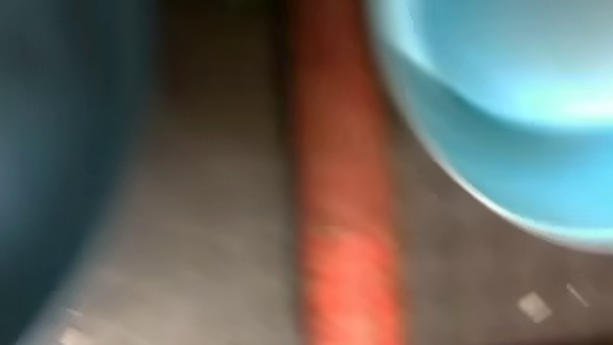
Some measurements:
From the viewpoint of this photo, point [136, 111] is 0.13 meters away.
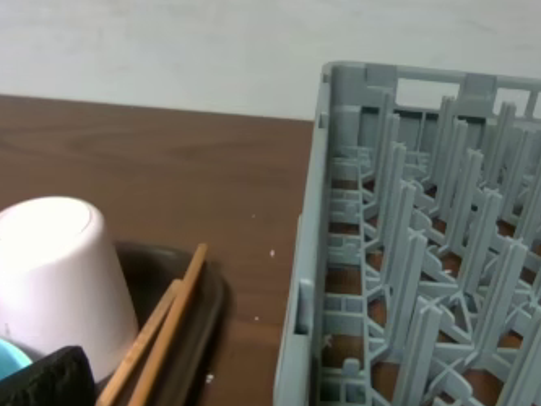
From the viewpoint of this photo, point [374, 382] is 0.29 meters away.
